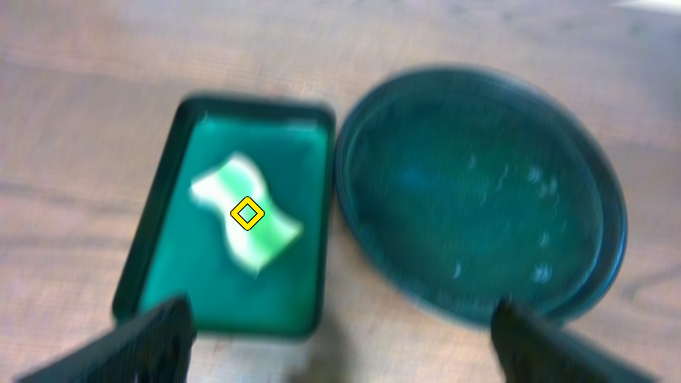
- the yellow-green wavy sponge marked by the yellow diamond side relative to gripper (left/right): Left.
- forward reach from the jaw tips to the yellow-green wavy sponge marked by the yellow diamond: 24.5 centimetres.
